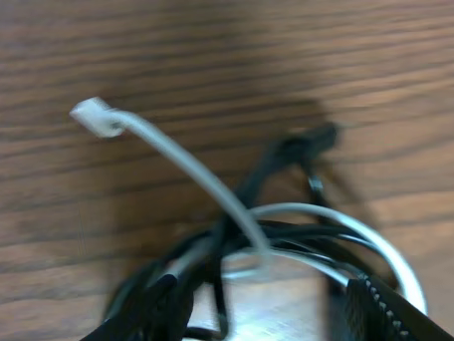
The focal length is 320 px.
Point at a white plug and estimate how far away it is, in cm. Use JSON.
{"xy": [91, 113], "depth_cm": 12.6}
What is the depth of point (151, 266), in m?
0.129
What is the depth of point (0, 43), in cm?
12.1
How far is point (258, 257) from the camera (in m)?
0.140
